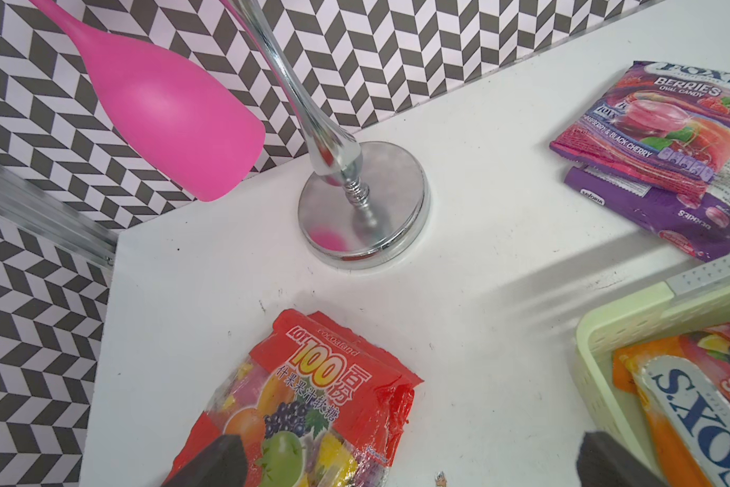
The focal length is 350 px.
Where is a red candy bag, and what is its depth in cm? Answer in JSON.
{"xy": [323, 395], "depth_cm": 27.8}
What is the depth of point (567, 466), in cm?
26.6
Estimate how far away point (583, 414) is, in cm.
28.0
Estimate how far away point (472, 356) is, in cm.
31.9
